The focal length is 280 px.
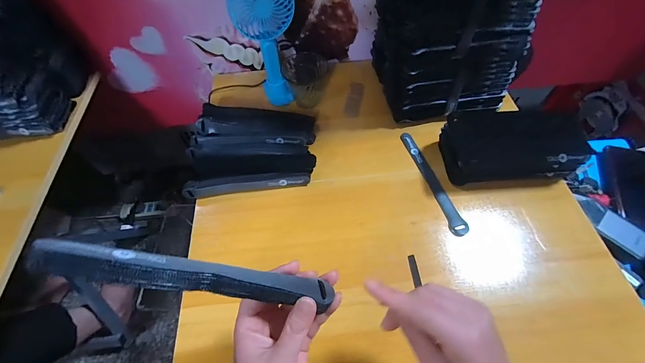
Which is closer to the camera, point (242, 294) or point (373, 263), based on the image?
point (242, 294)

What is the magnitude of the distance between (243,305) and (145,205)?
1008 mm

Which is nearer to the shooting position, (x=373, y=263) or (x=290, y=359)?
(x=290, y=359)

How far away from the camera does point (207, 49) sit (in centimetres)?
65.4

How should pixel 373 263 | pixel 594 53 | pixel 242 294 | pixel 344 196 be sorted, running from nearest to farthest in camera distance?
pixel 242 294
pixel 373 263
pixel 344 196
pixel 594 53

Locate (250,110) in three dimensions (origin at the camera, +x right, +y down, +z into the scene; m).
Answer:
(-0.135, -0.131, 0.526)

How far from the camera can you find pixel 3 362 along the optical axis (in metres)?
0.57

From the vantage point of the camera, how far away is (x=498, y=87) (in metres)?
0.53

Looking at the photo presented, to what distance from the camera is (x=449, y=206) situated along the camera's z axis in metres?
0.44

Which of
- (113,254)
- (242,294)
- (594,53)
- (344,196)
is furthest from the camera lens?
(594,53)

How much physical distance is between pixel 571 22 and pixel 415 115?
118.8cm

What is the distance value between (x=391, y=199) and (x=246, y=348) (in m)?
0.30

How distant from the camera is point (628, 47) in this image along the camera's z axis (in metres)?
0.98

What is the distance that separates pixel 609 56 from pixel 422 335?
1411 millimetres

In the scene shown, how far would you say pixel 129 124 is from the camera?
123.9 cm

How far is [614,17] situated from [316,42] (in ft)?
3.95

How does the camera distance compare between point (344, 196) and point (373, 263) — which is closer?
point (373, 263)

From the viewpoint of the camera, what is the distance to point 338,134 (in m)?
0.54

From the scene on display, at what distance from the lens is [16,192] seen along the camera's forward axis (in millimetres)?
466

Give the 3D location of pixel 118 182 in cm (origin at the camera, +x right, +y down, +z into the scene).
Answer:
(-87.6, 0.2, 121.6)

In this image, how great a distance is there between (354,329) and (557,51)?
1.49m

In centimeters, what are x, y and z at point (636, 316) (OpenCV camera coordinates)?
(41.4, 17.7, 37.3)

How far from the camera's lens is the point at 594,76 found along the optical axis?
1.09 meters
